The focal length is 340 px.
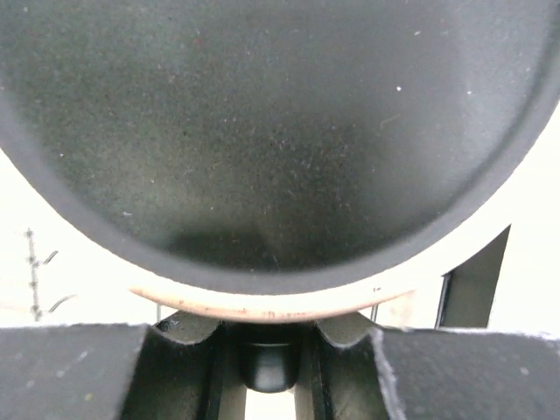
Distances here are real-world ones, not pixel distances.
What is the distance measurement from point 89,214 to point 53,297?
18.8 cm

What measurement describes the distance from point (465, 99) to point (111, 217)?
0.087 metres

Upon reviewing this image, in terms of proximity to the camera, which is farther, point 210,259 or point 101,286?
point 101,286

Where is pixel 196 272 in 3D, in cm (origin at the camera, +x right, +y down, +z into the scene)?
(-1.9, 1.4, 7.9)

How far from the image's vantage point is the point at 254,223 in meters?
0.080

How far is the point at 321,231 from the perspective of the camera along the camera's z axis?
0.079m

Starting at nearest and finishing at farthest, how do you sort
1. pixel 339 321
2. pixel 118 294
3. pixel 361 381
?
pixel 361 381, pixel 339 321, pixel 118 294

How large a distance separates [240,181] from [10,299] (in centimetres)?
24.4

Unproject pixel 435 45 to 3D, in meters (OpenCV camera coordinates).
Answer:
(0.036, -0.038, 0.078)

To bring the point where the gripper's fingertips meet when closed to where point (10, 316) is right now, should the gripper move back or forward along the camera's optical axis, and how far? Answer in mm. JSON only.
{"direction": "forward", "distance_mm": 87}

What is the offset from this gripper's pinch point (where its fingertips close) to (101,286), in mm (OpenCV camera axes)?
(-110, 27, 67)

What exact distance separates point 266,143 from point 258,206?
1.5cm

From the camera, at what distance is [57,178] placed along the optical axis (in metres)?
0.081

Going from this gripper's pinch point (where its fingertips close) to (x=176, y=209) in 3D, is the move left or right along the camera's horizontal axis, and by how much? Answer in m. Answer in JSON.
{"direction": "left", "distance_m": 0.021}

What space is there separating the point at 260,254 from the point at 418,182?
1.57 inches

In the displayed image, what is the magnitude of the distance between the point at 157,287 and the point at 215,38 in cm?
6.0

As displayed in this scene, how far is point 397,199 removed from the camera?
0.078 m

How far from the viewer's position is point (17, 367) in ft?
0.102

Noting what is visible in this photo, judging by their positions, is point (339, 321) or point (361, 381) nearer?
point (361, 381)

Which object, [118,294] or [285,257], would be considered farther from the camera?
[118,294]

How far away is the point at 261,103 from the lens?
0.263 feet

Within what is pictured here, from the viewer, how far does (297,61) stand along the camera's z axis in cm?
8.0

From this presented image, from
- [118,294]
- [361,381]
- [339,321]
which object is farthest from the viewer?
[118,294]

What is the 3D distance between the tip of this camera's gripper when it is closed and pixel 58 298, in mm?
166

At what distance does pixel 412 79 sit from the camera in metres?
0.078

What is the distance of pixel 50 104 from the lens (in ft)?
0.271

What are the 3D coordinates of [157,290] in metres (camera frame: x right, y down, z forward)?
(-0.028, 0.018, 0.079)
